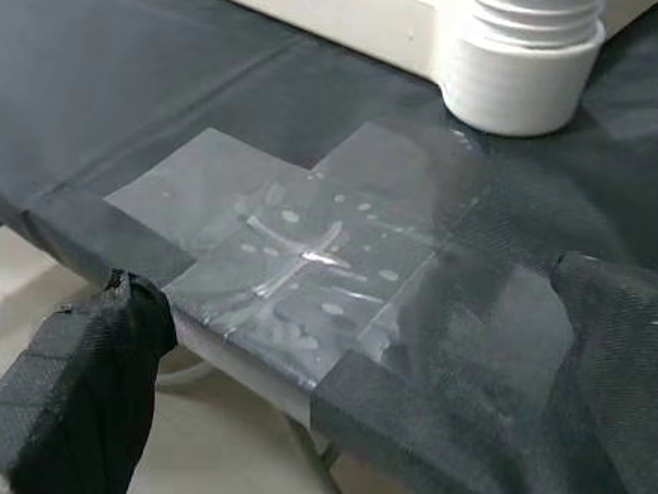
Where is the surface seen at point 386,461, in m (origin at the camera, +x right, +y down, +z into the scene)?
(0.017, 0.062, 0.177)

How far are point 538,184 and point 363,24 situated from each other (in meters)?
0.113

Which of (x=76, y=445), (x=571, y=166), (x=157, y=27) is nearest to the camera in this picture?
(x=76, y=445)

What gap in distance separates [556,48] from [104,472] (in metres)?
0.216

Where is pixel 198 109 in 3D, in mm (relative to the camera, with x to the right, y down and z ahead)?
(-59, -63, 278)

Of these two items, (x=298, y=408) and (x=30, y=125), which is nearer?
(x=298, y=408)

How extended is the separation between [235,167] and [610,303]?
0.595ft

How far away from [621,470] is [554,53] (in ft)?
0.599

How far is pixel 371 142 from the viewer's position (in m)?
0.259

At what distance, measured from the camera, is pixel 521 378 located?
177 millimetres

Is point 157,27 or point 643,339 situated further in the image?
point 157,27

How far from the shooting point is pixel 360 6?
0.280m

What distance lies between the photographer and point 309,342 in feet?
0.623

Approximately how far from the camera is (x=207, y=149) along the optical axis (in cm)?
25.8

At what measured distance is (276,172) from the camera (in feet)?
0.808

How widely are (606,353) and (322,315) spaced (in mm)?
115

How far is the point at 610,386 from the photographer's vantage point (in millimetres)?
89

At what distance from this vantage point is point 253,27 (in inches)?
13.00

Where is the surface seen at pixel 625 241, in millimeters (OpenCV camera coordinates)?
(103, -2, 212)

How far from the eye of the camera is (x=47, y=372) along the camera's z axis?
7.2cm

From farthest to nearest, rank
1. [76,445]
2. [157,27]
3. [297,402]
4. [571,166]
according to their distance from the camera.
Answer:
[157,27] → [571,166] → [297,402] → [76,445]

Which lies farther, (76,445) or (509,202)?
(509,202)

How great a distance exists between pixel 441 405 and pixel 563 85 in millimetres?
141
